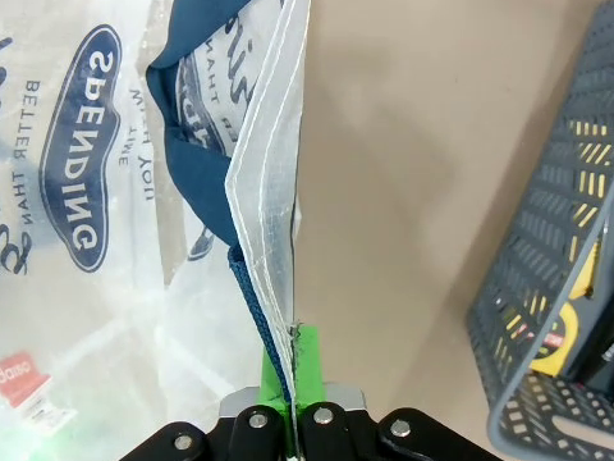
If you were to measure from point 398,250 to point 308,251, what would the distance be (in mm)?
64

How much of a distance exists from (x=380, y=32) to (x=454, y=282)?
186 mm

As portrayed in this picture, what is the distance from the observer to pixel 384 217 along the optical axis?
0.324m

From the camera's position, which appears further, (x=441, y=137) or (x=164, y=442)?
(x=441, y=137)

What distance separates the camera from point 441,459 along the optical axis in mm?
85

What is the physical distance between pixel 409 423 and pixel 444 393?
0.265 m

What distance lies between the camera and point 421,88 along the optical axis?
30.8 centimetres

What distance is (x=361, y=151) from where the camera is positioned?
1.051 ft

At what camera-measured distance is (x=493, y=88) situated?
0.983 feet

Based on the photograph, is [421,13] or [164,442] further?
[421,13]

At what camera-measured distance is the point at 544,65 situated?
29.0 cm

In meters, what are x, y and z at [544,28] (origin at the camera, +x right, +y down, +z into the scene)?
(0.172, -0.149, 0.286)

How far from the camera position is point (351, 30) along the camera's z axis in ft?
1.018

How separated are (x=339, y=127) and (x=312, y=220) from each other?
0.227 feet

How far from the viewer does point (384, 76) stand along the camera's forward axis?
0.311m

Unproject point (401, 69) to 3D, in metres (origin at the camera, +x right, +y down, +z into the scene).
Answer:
(0.066, -0.113, 0.308)
